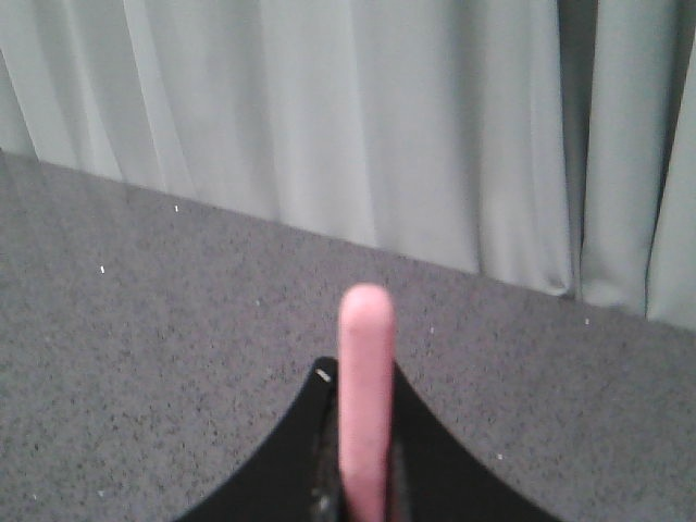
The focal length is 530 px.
sideways and up-down gripper shift to the pale pink chopstick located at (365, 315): right 0.0 centimetres / up 3.6 centimetres
